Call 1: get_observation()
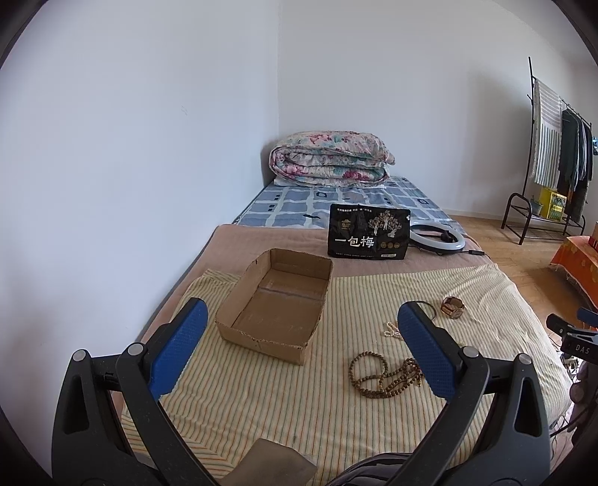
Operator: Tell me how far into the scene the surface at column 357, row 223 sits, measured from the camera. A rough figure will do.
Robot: 62 centimetres.
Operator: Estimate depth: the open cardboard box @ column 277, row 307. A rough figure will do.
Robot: 47 centimetres.
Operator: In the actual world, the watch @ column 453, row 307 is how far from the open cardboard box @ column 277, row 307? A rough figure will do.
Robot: 41 centimetres.
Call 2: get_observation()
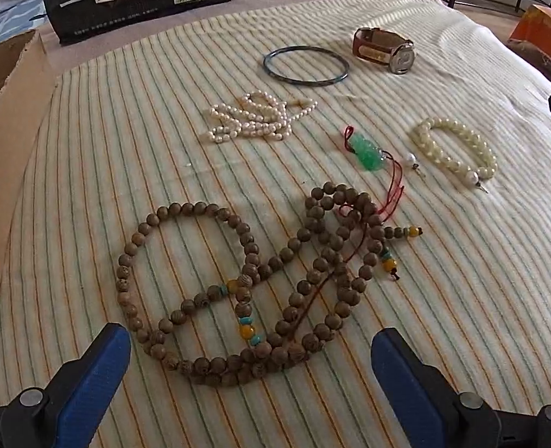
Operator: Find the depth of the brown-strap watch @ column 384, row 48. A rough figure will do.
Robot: 25 centimetres.
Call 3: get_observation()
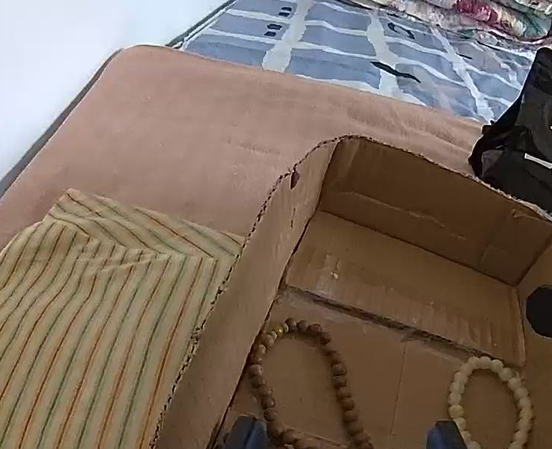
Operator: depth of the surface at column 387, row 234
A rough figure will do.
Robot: 31 centimetres.
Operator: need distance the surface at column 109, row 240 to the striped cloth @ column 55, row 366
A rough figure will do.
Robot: 9 centimetres.
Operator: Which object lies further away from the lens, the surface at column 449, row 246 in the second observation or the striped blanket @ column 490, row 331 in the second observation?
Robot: The surface at column 449, row 246 in the second observation.
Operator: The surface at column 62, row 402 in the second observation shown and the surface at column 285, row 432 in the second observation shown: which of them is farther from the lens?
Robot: The surface at column 285, row 432 in the second observation shown.
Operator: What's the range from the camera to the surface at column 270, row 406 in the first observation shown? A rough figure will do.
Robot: 28 centimetres.
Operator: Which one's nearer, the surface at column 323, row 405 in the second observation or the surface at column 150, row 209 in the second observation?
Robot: The surface at column 323, row 405 in the second observation.
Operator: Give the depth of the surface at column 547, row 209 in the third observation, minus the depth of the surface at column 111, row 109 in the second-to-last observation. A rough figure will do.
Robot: 16 centimetres.
